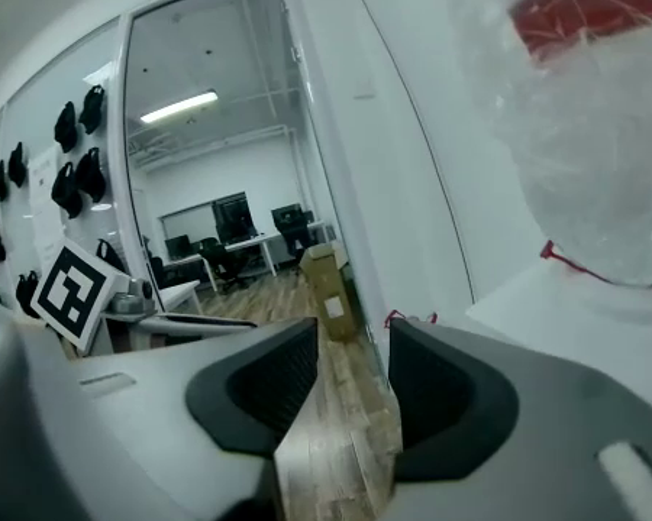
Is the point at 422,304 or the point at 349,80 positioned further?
the point at 422,304

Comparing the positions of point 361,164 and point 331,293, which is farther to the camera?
point 331,293

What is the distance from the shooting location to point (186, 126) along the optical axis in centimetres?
352.9

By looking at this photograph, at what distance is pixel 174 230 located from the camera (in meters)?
4.382

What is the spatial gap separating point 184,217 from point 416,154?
16.551 ft

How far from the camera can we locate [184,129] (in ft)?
11.844

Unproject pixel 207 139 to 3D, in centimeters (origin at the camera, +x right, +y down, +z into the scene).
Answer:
(-265.1, -249.0, 402.0)

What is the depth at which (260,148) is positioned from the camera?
411.1cm

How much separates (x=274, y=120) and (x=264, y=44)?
194.0cm

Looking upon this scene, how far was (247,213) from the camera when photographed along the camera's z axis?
4383 mm

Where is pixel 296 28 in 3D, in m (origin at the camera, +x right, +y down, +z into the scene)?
(-0.174, -1.022, 0.642)

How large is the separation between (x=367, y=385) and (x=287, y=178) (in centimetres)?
404.6

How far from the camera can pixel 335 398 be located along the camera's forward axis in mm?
1190

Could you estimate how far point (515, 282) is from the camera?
0.748 ft

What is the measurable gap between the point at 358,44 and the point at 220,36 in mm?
2796

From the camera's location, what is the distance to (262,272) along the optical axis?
458.9cm

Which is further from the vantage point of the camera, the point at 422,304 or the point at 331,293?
the point at 331,293
